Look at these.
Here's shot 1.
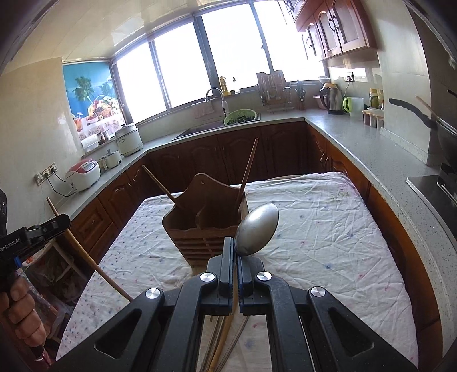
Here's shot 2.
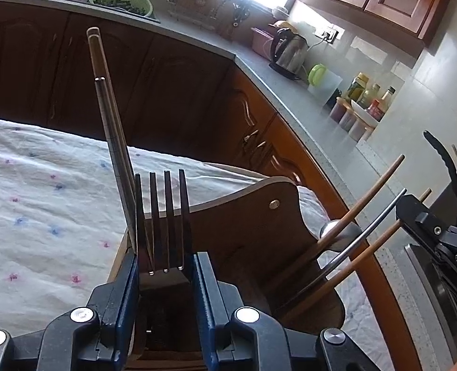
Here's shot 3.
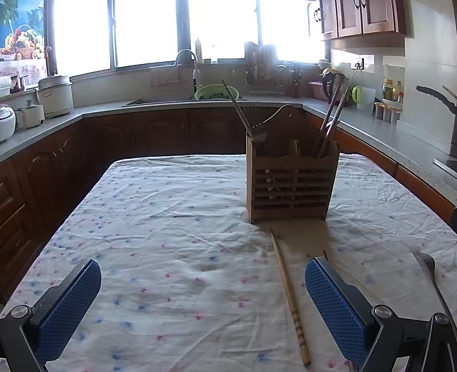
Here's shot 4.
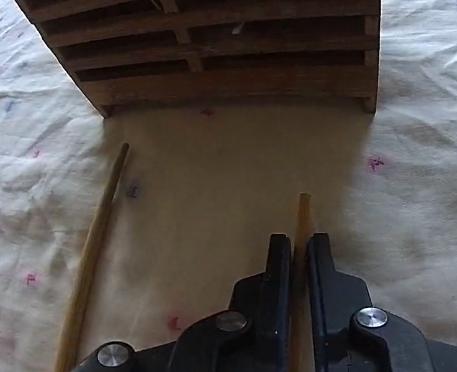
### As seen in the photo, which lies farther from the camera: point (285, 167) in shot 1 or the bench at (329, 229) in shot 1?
Point (285, 167) in shot 1.

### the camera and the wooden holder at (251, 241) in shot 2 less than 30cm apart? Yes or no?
Yes.

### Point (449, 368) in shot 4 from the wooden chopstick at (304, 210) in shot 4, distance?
Approximately 8.0cm.

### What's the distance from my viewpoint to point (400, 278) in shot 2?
Approximately 45.3cm.

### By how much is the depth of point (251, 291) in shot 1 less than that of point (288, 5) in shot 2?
167.0cm.

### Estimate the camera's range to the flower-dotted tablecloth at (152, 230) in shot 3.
Approximately 38.4cm.

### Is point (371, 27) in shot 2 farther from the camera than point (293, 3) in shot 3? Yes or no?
No.

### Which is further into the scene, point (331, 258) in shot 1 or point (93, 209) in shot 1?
Point (93, 209) in shot 1.

